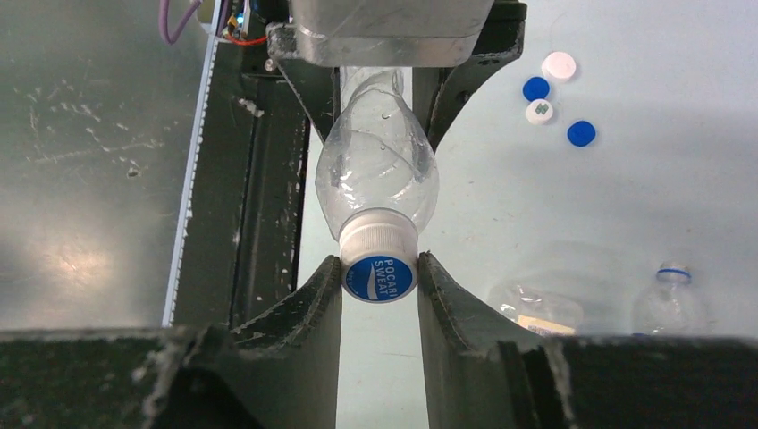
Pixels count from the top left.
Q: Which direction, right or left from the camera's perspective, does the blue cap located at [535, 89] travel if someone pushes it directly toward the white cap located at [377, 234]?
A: Left
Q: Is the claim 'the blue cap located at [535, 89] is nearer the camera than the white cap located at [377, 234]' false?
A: Yes
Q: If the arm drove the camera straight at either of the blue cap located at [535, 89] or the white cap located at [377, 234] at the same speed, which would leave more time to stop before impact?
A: The blue cap
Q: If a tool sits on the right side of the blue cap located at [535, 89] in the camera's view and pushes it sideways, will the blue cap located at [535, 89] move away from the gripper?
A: No
